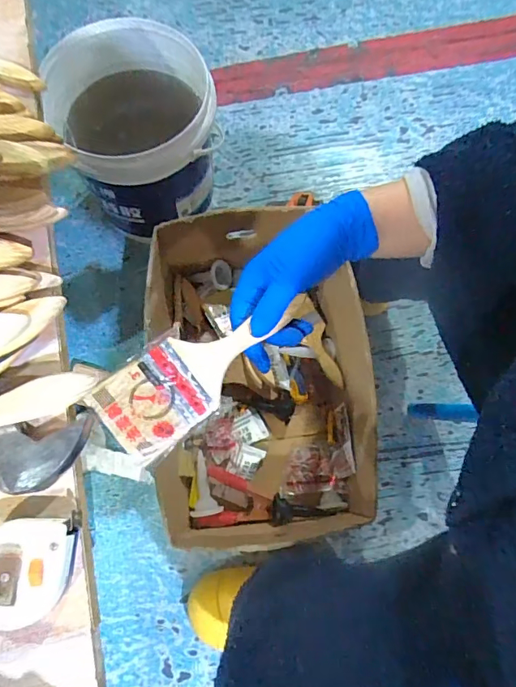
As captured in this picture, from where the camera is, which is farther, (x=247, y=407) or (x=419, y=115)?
(x=419, y=115)

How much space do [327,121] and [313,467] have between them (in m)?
0.707

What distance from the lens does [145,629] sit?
70.2 cm

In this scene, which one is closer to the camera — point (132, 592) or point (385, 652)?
point (385, 652)

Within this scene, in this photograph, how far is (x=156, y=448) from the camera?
0.333 meters

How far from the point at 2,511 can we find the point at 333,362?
538 mm

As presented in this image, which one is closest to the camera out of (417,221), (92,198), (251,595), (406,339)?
(417,221)

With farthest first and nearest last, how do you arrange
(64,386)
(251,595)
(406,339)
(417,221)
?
(406,339) > (251,595) > (417,221) > (64,386)

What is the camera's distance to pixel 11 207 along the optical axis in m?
0.355

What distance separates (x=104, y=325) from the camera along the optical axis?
852 millimetres

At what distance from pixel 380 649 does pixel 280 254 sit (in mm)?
308

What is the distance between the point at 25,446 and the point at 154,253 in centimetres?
41.1

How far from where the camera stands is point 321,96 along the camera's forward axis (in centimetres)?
98.9

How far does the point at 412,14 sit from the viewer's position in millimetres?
1055

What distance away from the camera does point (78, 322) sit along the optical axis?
849mm

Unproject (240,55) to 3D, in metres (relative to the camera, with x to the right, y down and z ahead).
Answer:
(-0.039, -0.643, 1.046)

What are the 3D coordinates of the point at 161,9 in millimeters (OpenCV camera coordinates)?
(-224, -777, 1093)

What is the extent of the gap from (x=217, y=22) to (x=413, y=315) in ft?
2.683

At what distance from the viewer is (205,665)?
2.273 ft

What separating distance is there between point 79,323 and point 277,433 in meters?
0.417

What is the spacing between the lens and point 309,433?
77.6 centimetres

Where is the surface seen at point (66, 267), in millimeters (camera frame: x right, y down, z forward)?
(-366, -145, 878)

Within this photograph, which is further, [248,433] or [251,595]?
[248,433]
